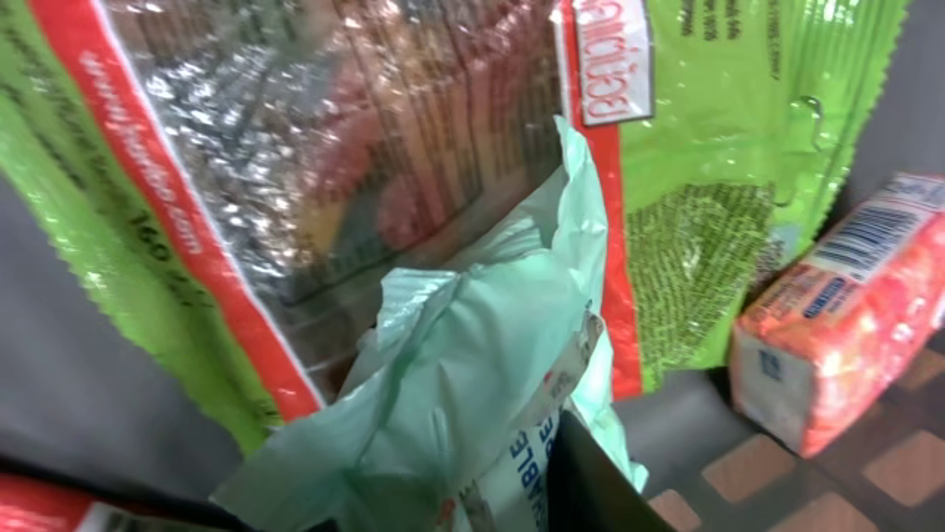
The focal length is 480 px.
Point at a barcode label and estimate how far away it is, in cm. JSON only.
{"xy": [867, 238], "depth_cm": 12.5}
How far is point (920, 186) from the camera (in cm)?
13.3
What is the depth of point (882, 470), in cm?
13.2
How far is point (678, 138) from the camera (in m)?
0.092
